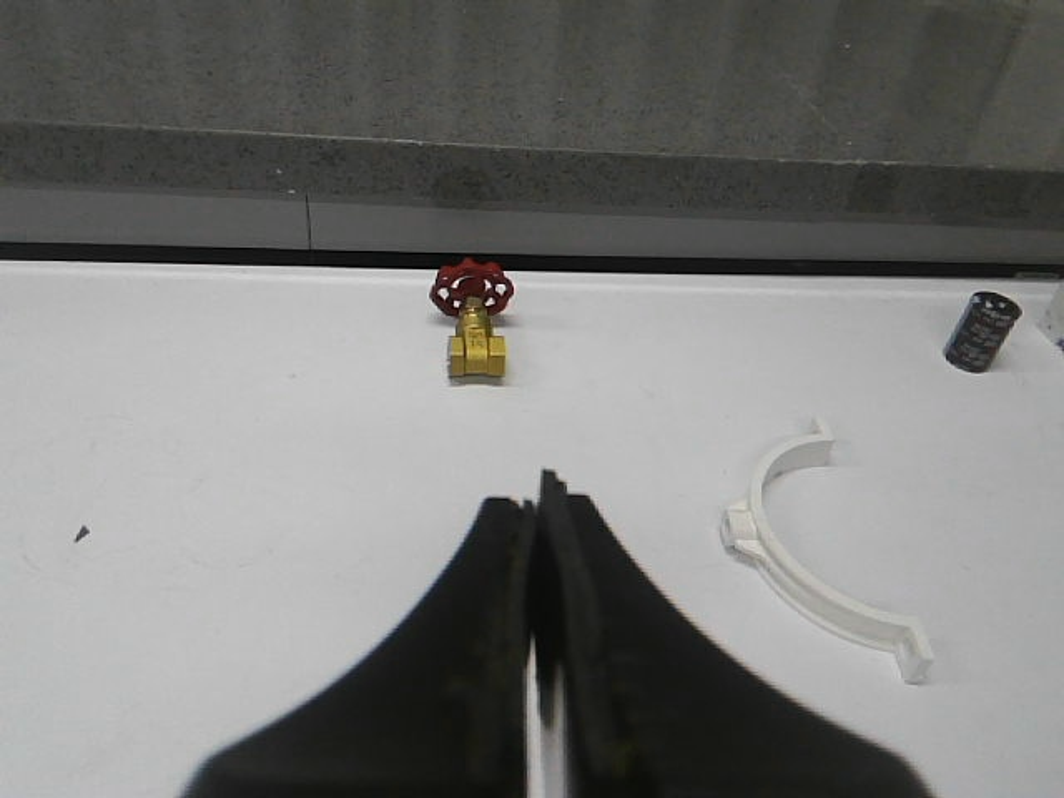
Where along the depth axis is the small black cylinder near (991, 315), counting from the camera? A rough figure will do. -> about 52cm
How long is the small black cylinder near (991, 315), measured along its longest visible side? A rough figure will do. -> about 5cm
